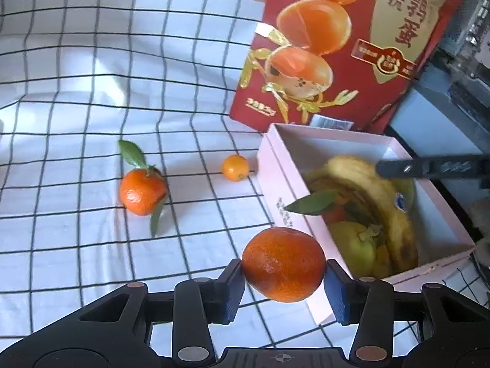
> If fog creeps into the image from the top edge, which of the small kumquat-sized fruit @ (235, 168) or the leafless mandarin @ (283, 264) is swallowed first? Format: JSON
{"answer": "the small kumquat-sized fruit"}
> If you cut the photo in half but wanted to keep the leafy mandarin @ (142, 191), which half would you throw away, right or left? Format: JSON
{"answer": "right"}
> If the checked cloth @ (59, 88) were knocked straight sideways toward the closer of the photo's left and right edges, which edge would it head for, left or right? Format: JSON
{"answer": "left"}
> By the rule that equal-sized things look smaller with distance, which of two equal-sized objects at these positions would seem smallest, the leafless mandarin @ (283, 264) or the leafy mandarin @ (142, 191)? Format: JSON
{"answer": "the leafy mandarin"}
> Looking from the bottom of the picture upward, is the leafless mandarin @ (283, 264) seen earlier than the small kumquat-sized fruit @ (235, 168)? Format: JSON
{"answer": "yes"}
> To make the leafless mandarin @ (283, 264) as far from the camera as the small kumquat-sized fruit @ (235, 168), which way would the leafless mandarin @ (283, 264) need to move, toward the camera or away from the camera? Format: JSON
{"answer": "away from the camera"}
